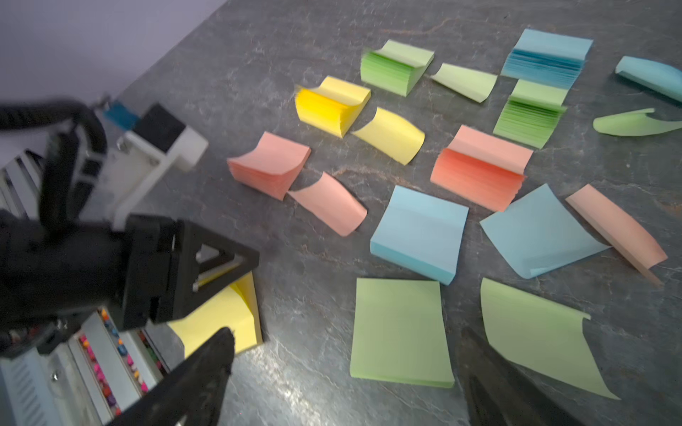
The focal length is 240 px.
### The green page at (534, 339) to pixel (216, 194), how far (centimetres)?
roughly 37.4 centimeters

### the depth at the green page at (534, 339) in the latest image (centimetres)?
Somewhere near 19.6 centimeters.

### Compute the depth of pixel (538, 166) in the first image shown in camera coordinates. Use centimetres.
25.6 centimeters or so.

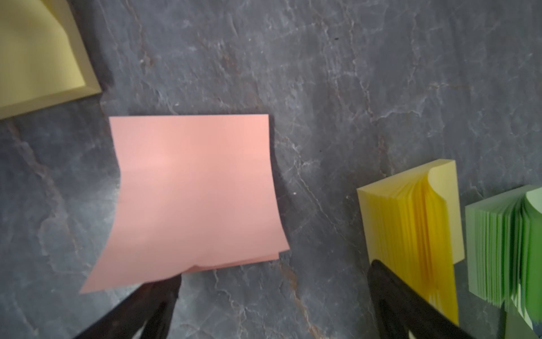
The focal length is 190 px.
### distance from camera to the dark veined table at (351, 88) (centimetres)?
Somewhere near 12.7 centimeters.

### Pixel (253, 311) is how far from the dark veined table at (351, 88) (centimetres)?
Approximately 15.4 centimeters.

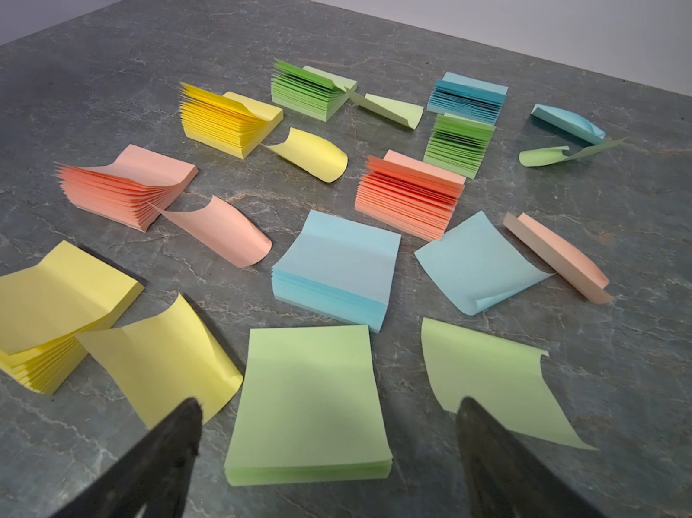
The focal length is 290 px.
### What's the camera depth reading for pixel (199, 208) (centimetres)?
It's roughly 25.3 centimeters from the lens.

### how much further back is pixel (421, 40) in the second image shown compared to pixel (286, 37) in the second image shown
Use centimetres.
Pixel (421, 40) in the second image shown sits 2.1 centimeters further back.

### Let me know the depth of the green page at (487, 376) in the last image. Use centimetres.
Depth: 18.6 centimeters.

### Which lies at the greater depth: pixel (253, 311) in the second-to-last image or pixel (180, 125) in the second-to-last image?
That's pixel (253, 311) in the second-to-last image.

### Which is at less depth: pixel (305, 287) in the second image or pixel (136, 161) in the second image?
Looks like pixel (136, 161) in the second image.

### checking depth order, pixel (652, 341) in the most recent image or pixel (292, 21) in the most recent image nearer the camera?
The closer one is pixel (652, 341) in the most recent image.

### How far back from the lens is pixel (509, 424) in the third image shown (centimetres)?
Around 17.5 centimeters.

